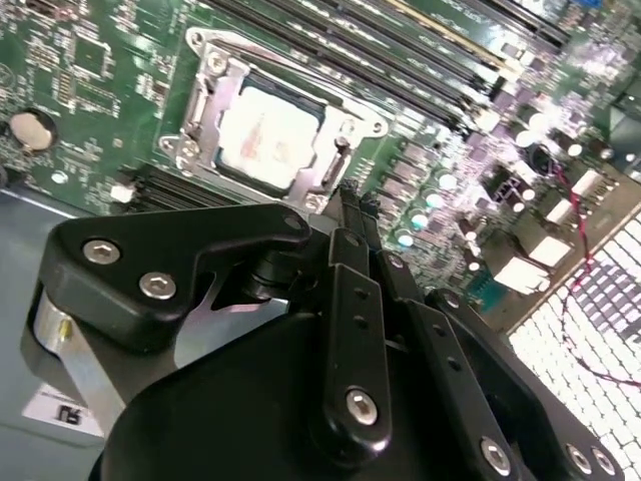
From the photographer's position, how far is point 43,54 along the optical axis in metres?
0.188

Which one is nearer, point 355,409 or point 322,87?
point 355,409

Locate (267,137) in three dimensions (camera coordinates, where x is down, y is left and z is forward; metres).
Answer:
(-0.050, 0.025, 0.196)

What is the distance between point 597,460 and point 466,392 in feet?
0.103

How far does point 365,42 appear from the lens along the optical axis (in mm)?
176

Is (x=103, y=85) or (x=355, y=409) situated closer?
(x=355, y=409)

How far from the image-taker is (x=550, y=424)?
8.2cm

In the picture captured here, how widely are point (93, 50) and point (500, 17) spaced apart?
184 mm

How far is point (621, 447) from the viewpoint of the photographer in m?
0.147

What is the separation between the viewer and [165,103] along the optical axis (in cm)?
19.7

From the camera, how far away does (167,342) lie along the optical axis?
0.236ft

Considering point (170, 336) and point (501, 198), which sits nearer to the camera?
point (170, 336)

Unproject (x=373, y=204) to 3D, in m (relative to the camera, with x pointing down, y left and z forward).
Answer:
(-0.013, -0.021, 0.155)

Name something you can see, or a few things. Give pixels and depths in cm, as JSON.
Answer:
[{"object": "cpu cover", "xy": [206, 104], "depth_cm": 19.1}]

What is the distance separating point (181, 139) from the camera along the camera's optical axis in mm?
202

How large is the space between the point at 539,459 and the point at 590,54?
0.584ft

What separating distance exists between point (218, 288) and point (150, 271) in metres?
0.029

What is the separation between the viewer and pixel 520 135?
0.190m
